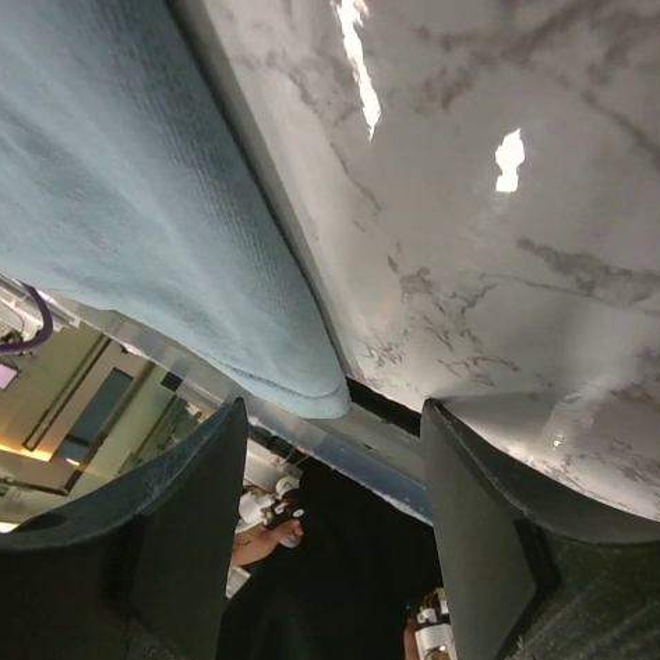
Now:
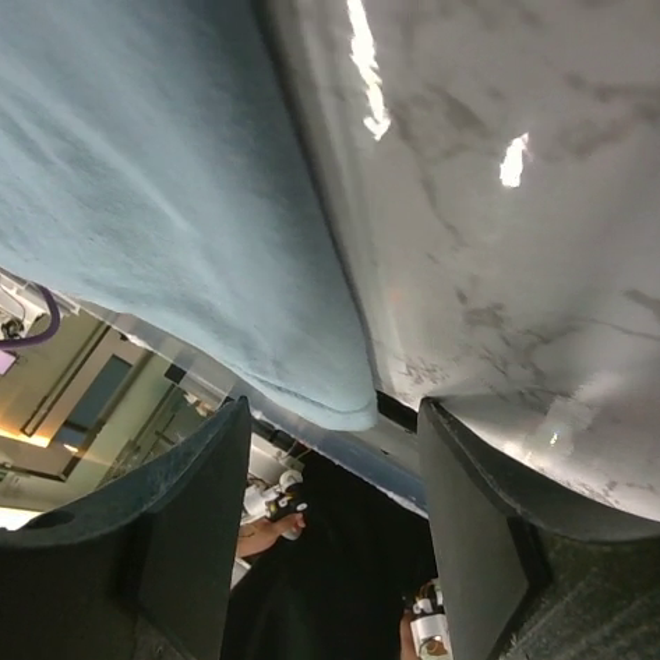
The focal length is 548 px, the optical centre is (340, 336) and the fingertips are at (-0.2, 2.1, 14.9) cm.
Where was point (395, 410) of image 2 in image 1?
[373, 402]
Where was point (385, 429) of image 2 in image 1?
[364, 421]
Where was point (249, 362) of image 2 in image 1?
[220, 350]
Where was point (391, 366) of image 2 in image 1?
[355, 349]
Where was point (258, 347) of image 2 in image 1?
[227, 334]
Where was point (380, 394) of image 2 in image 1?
[350, 381]
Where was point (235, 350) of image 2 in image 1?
[206, 339]
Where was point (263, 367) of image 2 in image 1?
[233, 355]
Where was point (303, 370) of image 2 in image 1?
[269, 355]
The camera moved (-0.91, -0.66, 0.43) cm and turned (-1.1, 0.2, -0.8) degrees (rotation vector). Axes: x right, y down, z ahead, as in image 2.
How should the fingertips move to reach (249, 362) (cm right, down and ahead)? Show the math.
Same point in image 1: (220, 350)
Lens distortion: small
Without the rotation = (220, 350) rotated by (1.1, -0.2, 0.8) degrees = (218, 338)
Parallax in x = 218 − 249 = -31 px
Pixels from centre = 218 − 340 = -122 px
Depth = (focal length × move right − pixels from centre × move ahead) / parallax = (548 × (-0.91) − (-122) × 0.43) / (-31) = (-498.68 − (-52.46)) / (-31) = -446.22 / (-31) = 14.4 cm
Right of the camera = (x − centre x) × depth / focal length = (249 − 340) × 14.4 / 548 = -2.4 cm
Down from the camera = (y − centre y) × depth / focal length = (362 − 336) × 14.4 / 548 = 0.7 cm
Offset = (right, down, depth) − fingertips = (-2.4, 0.7, 14.4) − (-0.2, 2.1, 14.9) = (-2.2, -1.4, -0.5) cm
Is that point where the fingertips would close? maybe
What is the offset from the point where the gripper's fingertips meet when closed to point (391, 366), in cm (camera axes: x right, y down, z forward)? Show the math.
Same point in image 1: (355, 349)
Lens distortion: small
Without the rotation = (355, 349) rotated by (1.1, -0.2, 0.8) degrees = (353, 339)
Parallax in x = 353 − 391 = -38 px
Pixels from centre = 353 − 340 = 13 px
Depth = (focal length × move right − pixels from centre × move ahead) / parallax = (548 × (-0.91) − 13 × 0.43) / (-38) = (-498.68 − 5.59) / (-38) = -504.27 / (-38) = 13.3 cm
Right of the camera = (x − centre x) × depth / focal length = (391 − 340) × 13.3 / 548 = 1.2 cm
Down from the camera = (y − centre y) × depth / focal length = (366 − 336) × 13.3 / 548 = 0.7 cm
Offset = (right, down, depth) − fingertips = (1.2, 0.7, 13.3) − (-0.2, 2.1, 14.9) = (1.4, -1.4, -1.6) cm
Is that point where the fingertips would close? no
